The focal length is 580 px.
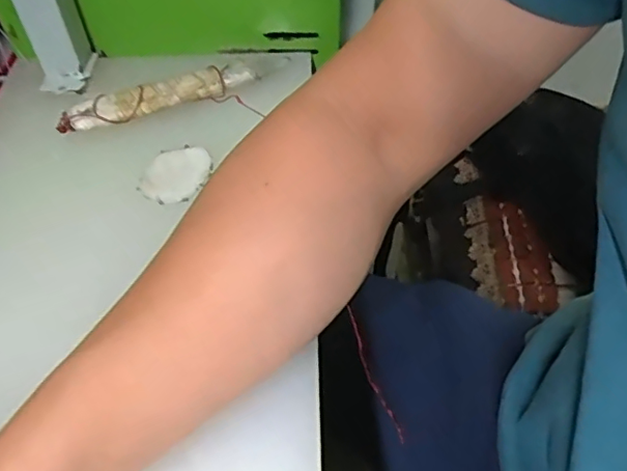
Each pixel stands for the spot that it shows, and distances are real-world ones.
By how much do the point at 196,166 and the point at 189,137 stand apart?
0.107 feet

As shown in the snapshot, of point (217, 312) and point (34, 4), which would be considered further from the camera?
point (34, 4)

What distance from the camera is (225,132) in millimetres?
398

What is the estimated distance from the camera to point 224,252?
0.262 m

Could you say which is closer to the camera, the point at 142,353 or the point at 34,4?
the point at 142,353

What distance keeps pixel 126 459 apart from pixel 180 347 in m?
0.049

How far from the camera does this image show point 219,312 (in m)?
0.249

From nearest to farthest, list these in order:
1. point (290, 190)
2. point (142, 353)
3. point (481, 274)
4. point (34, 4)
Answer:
point (142, 353), point (290, 190), point (34, 4), point (481, 274)

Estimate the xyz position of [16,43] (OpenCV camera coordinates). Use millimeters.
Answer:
(-231, -150, 451)

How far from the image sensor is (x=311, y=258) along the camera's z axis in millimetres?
268

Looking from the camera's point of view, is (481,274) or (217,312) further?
(481,274)

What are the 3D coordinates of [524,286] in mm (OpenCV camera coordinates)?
(217, 53, 594)

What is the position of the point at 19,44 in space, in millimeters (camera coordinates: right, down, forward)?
(-230, -150, 453)

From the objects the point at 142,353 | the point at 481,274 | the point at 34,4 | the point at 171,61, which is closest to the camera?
the point at 142,353

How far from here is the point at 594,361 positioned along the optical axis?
0.935 feet

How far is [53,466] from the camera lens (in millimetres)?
213

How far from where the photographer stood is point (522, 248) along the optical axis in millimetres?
615

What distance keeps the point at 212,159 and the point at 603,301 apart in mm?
246

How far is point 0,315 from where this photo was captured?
1.312 ft

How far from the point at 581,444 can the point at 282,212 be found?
18.6 cm

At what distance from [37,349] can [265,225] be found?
24.4cm

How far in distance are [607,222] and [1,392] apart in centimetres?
40.6

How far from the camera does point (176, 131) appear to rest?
403mm
